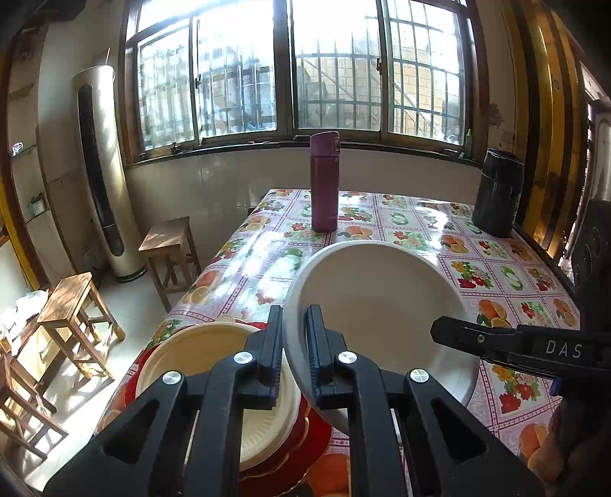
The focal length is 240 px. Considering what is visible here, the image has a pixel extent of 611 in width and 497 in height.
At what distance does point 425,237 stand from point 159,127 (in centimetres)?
195.2

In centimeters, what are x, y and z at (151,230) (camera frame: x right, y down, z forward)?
(-88.2, -12.9, 127.6)

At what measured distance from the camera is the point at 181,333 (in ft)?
0.66

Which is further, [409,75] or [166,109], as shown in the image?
[166,109]

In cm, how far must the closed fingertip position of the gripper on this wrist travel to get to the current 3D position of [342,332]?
4.1

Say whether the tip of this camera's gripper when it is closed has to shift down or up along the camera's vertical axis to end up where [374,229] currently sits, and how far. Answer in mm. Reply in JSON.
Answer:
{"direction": "up", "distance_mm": 87}

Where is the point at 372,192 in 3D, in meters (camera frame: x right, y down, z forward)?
(0.473, -0.352, 1.324)

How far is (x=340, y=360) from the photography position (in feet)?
0.25

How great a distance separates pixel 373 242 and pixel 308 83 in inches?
61.82

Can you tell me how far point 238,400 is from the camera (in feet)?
0.21

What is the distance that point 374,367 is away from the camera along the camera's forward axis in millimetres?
71

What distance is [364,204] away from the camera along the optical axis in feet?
2.21

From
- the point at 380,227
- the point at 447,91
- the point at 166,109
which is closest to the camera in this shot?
the point at 380,227

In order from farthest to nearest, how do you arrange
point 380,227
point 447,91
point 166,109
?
point 166,109 > point 447,91 > point 380,227

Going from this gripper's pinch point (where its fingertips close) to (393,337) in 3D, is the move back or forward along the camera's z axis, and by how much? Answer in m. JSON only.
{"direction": "forward", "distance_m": 0.023}

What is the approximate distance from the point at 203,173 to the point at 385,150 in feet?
3.88

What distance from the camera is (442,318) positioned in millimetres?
123

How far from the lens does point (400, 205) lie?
66.5 cm

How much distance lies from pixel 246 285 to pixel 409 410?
344mm

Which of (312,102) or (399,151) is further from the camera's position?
(312,102)

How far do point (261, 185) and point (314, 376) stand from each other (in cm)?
147.7

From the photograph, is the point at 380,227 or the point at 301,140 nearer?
the point at 380,227

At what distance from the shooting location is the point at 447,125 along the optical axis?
1.22 meters

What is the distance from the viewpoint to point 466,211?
24.90 inches

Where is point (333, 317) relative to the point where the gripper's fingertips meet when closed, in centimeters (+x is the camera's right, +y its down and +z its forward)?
(2.6, 0.8, 1.6)

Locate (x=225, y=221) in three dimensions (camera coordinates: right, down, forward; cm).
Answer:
(-49.2, -21.6, 165.0)

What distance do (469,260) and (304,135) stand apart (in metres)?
1.22
